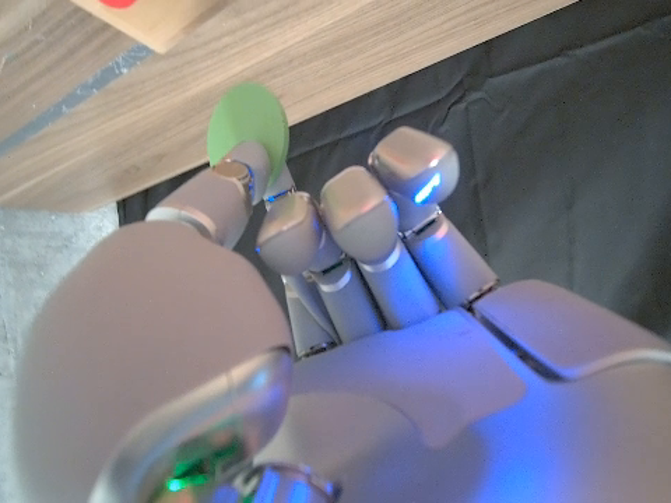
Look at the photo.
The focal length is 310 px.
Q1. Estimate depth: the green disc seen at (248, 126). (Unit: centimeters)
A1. I'd estimate 12.6 cm.

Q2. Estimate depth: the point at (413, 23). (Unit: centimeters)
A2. I'd estimate 38.4 cm.

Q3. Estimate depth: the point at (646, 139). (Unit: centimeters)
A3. I'd estimate 41.4 cm.

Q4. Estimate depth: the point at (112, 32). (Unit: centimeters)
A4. I'd estimate 29.3 cm.

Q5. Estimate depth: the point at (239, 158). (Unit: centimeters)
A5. I'd estimate 10.7 cm.

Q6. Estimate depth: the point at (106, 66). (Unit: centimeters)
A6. I'd estimate 32.8 cm.

